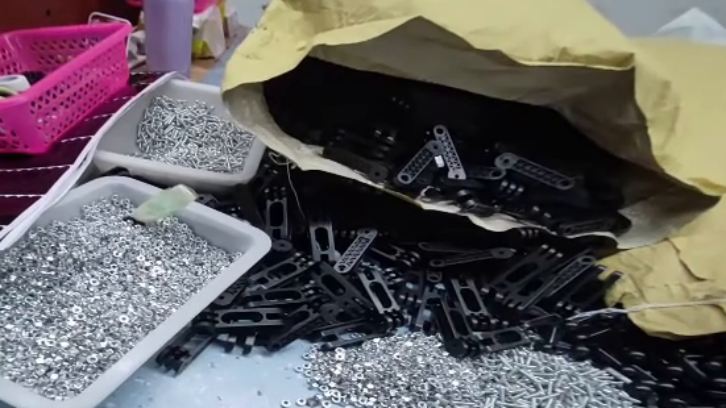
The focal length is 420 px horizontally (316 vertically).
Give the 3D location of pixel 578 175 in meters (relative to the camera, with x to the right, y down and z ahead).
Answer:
(0.205, -0.025, 0.523)

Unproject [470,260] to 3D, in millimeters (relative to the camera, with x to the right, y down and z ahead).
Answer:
(102, 76, 447)

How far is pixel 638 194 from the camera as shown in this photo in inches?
21.24

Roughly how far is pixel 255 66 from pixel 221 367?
31.2 cm

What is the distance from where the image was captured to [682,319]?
0.403 meters

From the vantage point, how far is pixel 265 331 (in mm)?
312

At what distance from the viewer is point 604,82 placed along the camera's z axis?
482 mm

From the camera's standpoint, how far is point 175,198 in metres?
0.335

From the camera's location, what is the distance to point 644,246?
48.2 cm

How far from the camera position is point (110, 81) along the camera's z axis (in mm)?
479

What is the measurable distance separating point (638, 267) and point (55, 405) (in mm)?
509

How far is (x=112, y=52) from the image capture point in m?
0.481

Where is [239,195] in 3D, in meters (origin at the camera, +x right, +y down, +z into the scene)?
(-0.115, -0.013, 0.399)

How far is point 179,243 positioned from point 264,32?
0.759 feet

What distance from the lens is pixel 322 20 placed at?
42.7 cm
